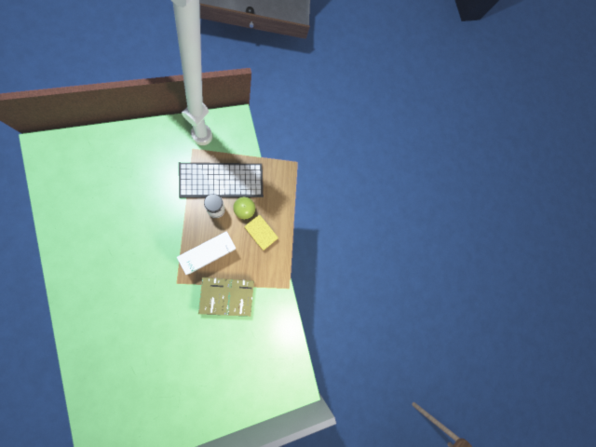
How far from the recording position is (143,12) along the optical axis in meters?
2.02

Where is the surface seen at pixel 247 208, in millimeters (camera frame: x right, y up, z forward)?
(-178, 54, 1037)

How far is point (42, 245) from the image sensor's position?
0.96 metres

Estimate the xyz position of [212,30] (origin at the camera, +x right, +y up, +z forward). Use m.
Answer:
(-0.605, 1.373, 2.103)

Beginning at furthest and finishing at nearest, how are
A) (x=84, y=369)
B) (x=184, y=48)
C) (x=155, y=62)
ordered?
1. (x=155, y=62)
2. (x=84, y=369)
3. (x=184, y=48)

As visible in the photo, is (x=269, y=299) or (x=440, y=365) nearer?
(x=269, y=299)

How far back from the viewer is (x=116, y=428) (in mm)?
938

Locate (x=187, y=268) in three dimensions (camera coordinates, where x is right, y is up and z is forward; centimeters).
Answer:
(-35.8, -14.6, 96.0)

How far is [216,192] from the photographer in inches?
42.42

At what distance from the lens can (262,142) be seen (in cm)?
206.9

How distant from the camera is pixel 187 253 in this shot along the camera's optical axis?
96.6 cm

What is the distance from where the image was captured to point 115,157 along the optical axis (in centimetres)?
104.0

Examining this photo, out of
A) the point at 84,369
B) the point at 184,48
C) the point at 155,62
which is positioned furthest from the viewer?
the point at 155,62

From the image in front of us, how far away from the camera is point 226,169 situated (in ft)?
3.60

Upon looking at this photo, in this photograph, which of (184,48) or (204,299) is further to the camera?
(204,299)

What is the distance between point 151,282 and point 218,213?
0.33 metres

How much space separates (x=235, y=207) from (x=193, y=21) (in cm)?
60.1

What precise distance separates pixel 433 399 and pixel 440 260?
0.98 metres

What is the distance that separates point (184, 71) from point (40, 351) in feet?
6.13

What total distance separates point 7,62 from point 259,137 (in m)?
1.58

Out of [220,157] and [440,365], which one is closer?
[220,157]

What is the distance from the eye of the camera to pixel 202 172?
3.542 feet

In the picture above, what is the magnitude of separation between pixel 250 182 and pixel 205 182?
0.538ft
